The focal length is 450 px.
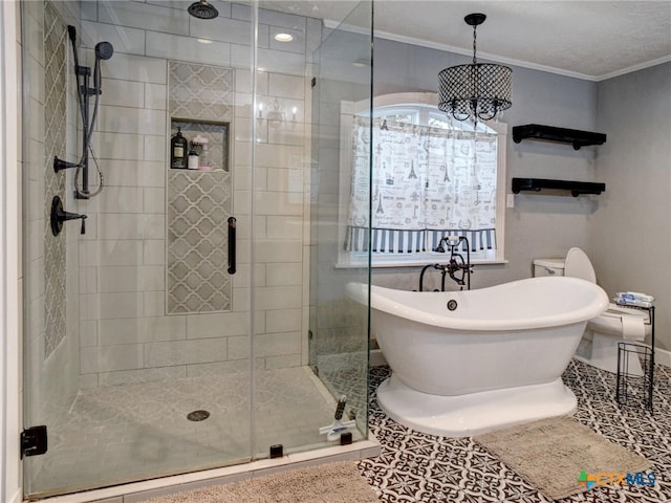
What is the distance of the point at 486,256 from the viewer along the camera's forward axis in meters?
3.84

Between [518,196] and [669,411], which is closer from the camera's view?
[669,411]

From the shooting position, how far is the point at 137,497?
179 cm

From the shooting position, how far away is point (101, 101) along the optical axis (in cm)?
257

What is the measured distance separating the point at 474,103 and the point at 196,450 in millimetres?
2682

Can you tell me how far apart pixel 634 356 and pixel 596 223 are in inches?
52.8

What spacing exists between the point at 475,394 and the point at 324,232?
4.32ft

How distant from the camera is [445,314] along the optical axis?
3154mm

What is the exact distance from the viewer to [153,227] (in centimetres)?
272

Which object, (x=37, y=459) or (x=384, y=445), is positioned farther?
(x=384, y=445)

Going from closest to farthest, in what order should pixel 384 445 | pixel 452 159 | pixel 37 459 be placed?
pixel 37 459 → pixel 384 445 → pixel 452 159

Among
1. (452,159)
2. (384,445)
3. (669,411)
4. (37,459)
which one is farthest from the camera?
(452,159)

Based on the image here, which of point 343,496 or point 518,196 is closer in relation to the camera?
point 343,496

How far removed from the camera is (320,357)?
2803 mm

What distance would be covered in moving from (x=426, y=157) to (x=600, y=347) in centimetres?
198

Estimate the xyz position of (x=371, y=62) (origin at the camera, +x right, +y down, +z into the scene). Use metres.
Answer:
(0.18, -0.95, 2.26)

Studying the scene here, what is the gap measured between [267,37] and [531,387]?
271 cm

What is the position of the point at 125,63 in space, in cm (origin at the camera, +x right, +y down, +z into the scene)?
(-123, -110, 263)

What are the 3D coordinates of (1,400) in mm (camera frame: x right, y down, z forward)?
(-1192, 533, 1609)

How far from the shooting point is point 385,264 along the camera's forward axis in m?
3.44

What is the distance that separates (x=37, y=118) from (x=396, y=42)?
250 cm

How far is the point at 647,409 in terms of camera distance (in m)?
2.75

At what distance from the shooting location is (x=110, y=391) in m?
2.56
